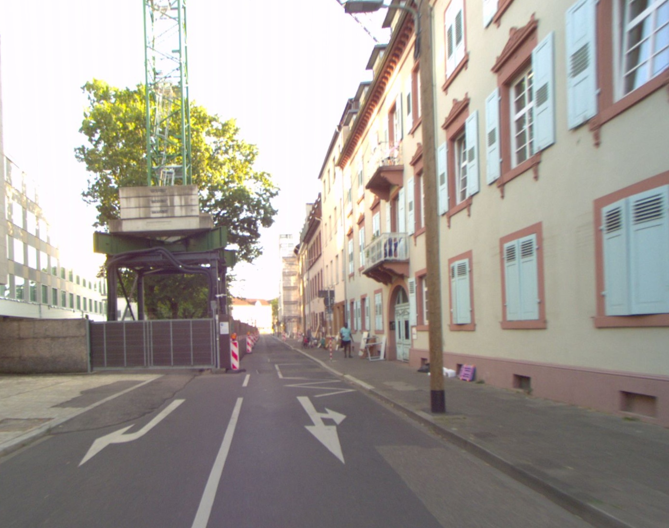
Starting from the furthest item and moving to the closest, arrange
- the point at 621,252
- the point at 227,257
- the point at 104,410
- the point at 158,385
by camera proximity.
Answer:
the point at 227,257
the point at 158,385
the point at 104,410
the point at 621,252

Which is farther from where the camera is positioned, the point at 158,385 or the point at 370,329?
the point at 370,329

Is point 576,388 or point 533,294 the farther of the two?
point 533,294

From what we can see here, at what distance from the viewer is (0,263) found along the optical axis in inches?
442

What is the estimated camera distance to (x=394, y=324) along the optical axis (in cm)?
1856

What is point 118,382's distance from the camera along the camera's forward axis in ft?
41.7

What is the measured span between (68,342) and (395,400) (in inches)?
472

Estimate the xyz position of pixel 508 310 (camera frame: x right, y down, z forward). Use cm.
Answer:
(348, 103, 994)

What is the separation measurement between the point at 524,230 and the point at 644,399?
3.87 metres

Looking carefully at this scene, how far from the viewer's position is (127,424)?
705 centimetres

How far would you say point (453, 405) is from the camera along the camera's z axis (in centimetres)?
900

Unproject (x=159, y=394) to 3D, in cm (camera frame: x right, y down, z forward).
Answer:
(-467, 341, 1057)

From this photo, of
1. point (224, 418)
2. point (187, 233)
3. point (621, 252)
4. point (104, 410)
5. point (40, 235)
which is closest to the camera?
point (621, 252)

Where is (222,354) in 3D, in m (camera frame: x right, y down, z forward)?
(-4.16, 3.27, 15.32)

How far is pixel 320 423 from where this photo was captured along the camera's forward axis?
24.8ft

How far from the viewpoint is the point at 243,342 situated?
86.4 feet

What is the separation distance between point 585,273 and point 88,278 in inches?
2354

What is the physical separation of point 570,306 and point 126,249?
19013 mm

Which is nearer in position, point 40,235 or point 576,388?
point 576,388

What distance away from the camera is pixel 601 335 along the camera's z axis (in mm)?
7410

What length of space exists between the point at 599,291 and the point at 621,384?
55.3 inches

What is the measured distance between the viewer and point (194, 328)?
15.4m

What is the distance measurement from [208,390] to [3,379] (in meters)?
8.99
